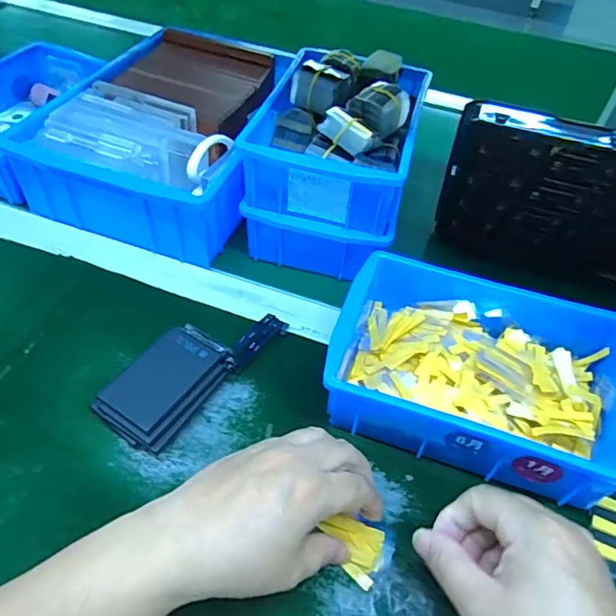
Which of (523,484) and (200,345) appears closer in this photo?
(523,484)

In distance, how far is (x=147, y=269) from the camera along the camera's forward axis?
0.46 m

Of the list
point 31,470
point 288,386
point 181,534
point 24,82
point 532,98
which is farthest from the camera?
point 532,98

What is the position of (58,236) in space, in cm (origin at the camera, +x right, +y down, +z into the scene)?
(-23.9, -6.8, 49.9)

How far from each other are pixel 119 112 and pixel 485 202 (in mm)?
353

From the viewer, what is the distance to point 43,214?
1.682 feet

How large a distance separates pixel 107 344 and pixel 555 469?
13.00 inches

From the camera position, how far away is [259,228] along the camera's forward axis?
45.8cm

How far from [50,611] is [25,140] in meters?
0.40

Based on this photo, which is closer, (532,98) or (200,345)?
(200,345)

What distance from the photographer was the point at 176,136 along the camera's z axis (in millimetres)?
487

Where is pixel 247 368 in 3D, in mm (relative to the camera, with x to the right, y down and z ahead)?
(-46, 47, 403)

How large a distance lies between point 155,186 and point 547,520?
14.03 inches

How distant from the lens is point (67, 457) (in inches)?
13.69

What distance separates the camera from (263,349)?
0.41m

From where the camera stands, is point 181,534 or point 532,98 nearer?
point 181,534

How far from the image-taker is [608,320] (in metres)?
0.38

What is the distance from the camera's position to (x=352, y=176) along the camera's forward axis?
0.40 m

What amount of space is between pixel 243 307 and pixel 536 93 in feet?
2.09

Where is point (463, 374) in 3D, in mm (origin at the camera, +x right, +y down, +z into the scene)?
(111, 47, 372)

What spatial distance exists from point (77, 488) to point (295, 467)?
154 mm

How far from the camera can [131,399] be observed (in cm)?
35.3

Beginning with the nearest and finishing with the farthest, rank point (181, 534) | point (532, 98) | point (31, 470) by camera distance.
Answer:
point (181, 534), point (31, 470), point (532, 98)
